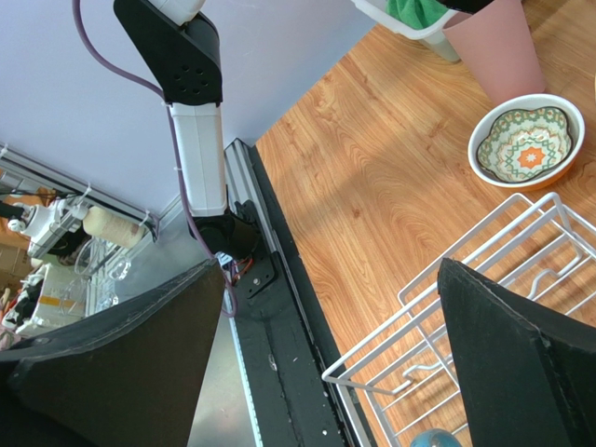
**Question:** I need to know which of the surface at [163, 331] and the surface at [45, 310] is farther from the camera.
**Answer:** the surface at [45, 310]

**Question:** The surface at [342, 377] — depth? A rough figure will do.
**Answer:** 39 cm

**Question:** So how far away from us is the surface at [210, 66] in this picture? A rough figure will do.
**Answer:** 41 cm

